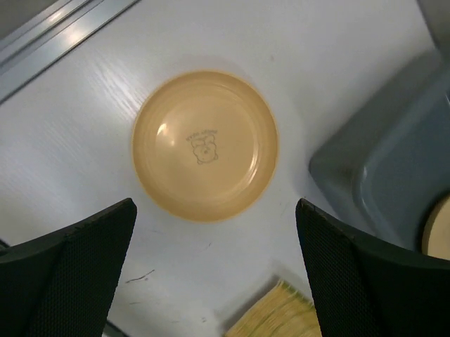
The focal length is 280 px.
Question: which one is more distant the yellow-orange plate seen at (205, 135) or the yellow woven tray seen at (283, 314)
Answer in JSON.
Answer: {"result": "yellow woven tray"}

Question: Does the yellow-orange plate seen at (205, 135) surpass 250 millimetres in width? Answer in JSON.
Answer: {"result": false}

